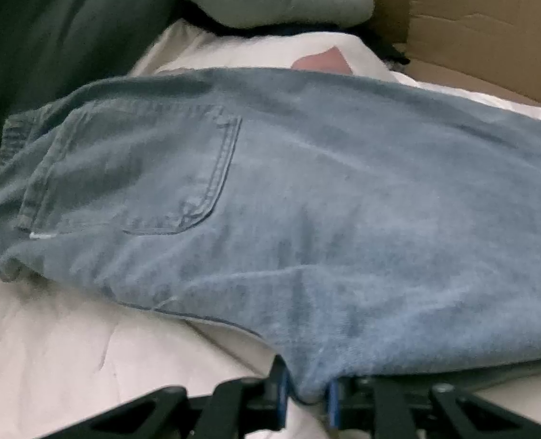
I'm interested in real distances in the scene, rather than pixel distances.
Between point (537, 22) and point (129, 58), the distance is 56.2 centimetres.
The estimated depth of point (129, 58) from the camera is 35.3 centimetres.
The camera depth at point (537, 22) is 36.0 centimetres.
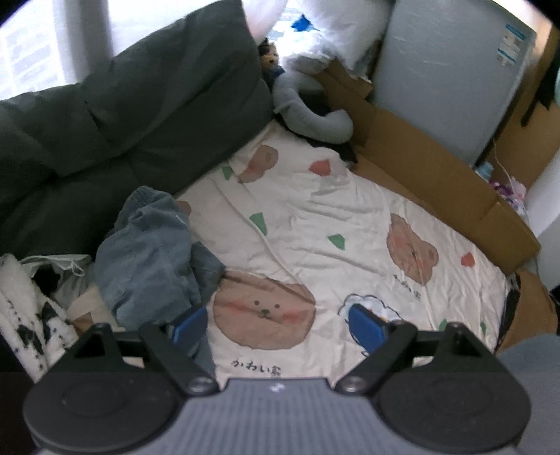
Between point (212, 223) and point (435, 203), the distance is 64.2 centimetres.
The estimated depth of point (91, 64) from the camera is 31.5 centimetres.
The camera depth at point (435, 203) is 67.2 centimetres.
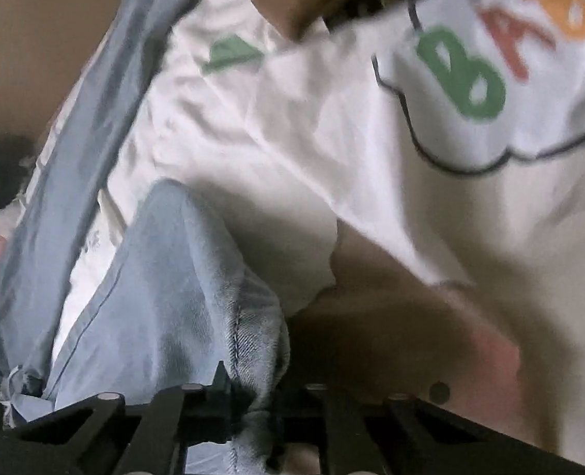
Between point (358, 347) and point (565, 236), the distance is 10.5 centimetres.
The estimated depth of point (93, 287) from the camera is 37.1 centimetres.
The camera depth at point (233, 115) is 24.1 centimetres.
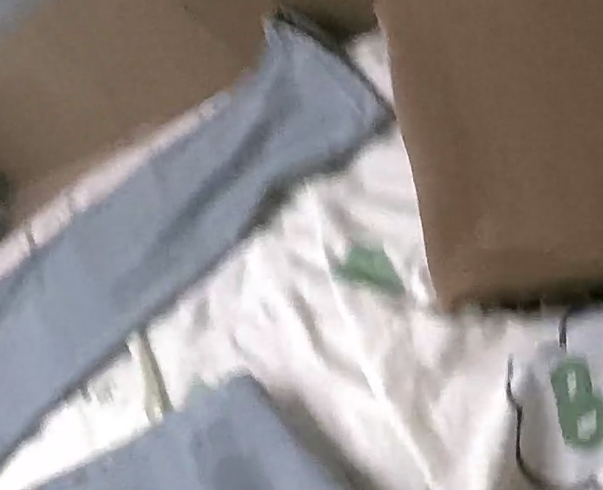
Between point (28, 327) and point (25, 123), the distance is 32.5 centimetres.
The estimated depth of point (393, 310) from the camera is 38.0 centimetres.
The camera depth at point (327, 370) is 38.5 centimetres.
